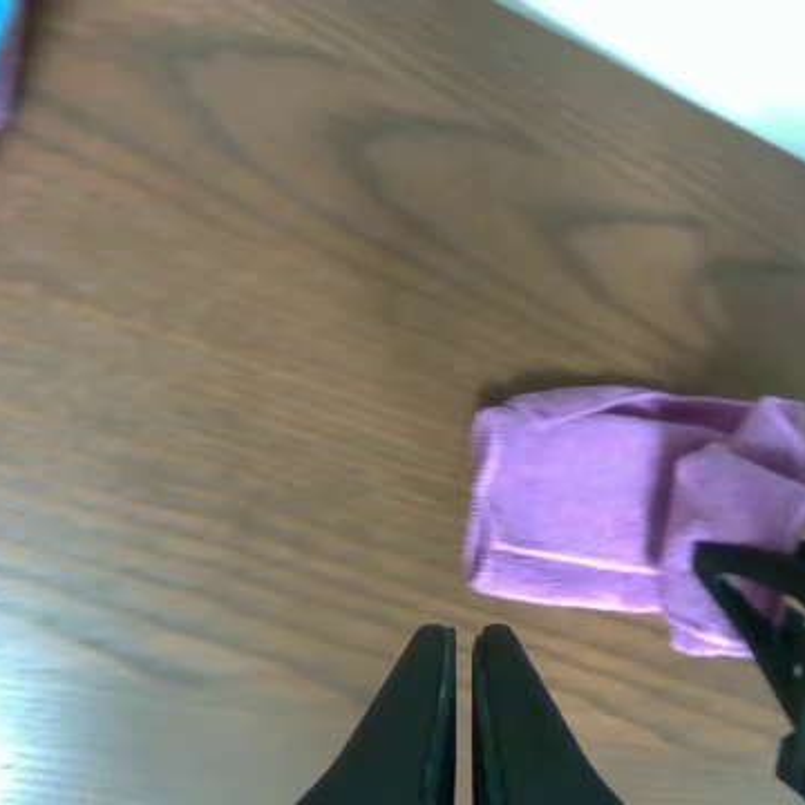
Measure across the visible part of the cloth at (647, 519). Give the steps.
Actual size ≈ 14.2 cm
Edge pixels: (473, 507), (803, 531)
Apparent size = √((803 - 473)² + (531 - 507)²) = 331 px
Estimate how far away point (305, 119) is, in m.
0.333
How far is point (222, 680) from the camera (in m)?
0.308
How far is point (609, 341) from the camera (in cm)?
38.7
